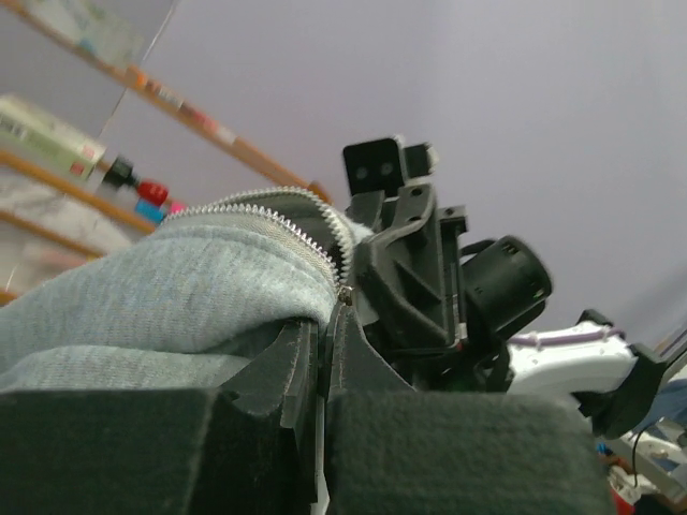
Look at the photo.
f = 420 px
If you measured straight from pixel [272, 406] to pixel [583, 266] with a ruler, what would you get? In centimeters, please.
Just about 76.7 cm.
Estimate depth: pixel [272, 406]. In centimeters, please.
6.3 cm.
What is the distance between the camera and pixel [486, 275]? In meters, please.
Roughly 0.305 m from the viewpoint.
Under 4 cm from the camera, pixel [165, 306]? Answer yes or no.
no
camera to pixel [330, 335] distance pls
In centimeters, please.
It's about 11.7 cm away.
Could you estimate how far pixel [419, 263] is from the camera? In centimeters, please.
22.8 cm, roughly.
